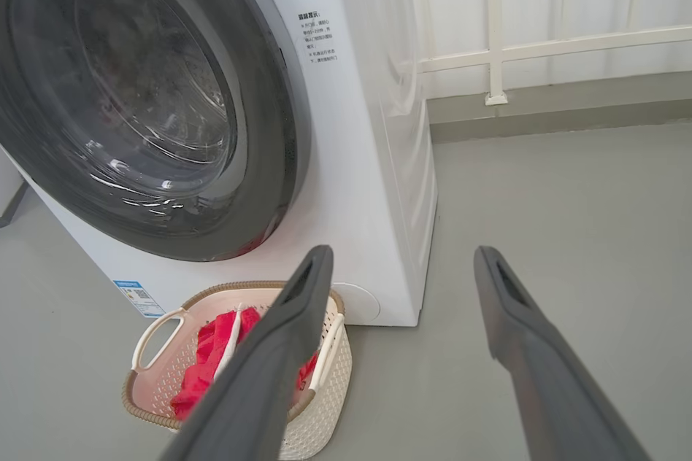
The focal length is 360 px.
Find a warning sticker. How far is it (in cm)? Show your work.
Position in the image: (131, 288)
Edges: (124, 281), (157, 317)
Apparent size = sqrt((157 - 124)**2 + (317 - 281)**2) = 49 px
Real size ~ 10.3 cm
Distance from the camera = focal length * real size / apparent size = 360 * 10.3 / 49 = 75.7 cm
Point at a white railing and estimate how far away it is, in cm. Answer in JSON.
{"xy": [542, 47], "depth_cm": 117.9}
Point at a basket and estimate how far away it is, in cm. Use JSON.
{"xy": [153, 379], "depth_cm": 53.5}
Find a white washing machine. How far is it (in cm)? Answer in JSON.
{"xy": [182, 68], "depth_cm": 45.1}
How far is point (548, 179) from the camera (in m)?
0.970
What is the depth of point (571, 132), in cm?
115.9
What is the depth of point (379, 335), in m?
0.662
